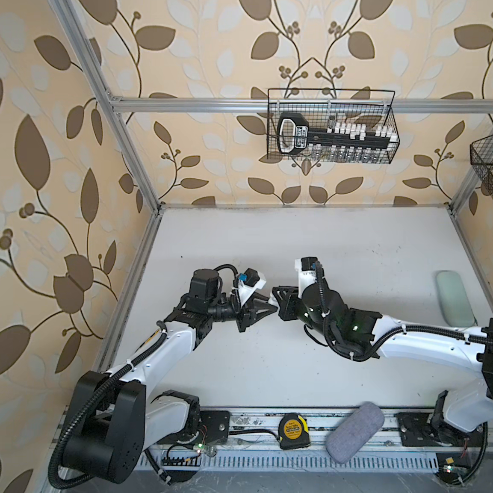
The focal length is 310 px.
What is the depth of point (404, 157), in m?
1.084
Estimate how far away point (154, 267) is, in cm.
108.1
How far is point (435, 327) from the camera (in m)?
0.504
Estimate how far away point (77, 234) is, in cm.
79.9
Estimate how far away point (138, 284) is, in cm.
103.6
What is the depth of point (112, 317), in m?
0.995
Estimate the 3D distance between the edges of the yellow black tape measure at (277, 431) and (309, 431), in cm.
7.3
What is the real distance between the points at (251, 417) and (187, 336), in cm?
32.9
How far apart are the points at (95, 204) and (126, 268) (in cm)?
26.3
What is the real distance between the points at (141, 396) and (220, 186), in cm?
87.3
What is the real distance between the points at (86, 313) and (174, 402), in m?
0.404
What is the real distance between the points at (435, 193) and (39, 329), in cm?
129.1
